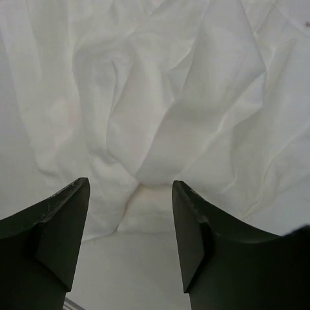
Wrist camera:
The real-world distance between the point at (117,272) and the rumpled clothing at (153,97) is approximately 256 mm.
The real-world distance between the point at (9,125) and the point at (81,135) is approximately 136 mm.
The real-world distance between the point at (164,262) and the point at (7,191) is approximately 275 mm.
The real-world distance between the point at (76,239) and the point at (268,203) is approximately 267 mm.
